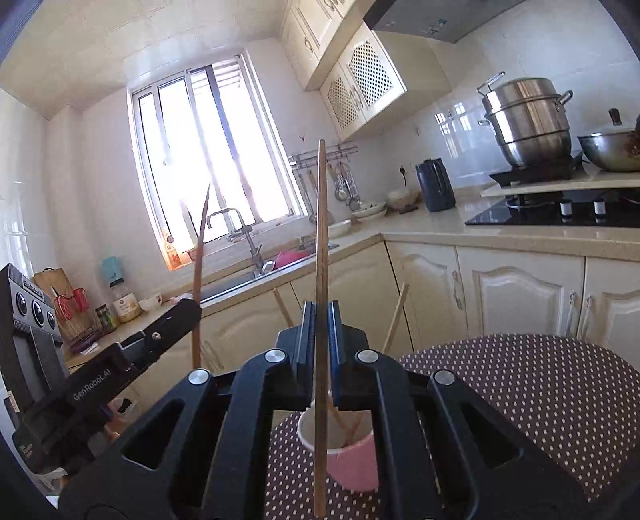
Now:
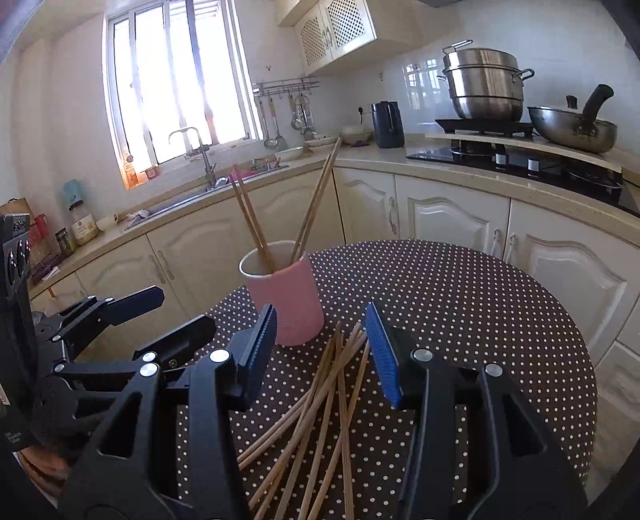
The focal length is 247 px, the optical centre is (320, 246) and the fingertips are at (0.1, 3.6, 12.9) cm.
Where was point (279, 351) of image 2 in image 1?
[339, 492]
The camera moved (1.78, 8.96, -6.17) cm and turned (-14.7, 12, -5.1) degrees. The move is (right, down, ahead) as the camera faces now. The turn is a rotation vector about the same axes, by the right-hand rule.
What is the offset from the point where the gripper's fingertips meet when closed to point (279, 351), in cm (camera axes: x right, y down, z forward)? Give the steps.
In image 1: (339, 492)
Lens distortion: too large to triangulate
Depth by eye ≈ 28.1 cm
Right of the camera ≈ -5.1 cm
Down from the camera ≈ 12.8 cm
From the fingertips = (right, down, depth) - fingertips = (-5.1, 12.8, 28.1) - (0.1, 3.6, 12.9) = (-5.2, 9.2, 15.2) cm
Between the fingers? no
